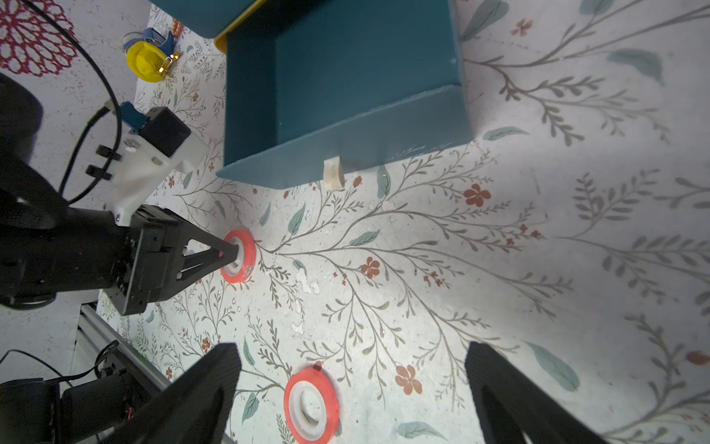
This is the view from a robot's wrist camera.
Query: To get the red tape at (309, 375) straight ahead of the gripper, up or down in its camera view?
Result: Down.
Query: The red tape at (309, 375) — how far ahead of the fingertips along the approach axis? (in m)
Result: 0.069 m.
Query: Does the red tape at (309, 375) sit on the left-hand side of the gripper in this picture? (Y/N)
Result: Y.
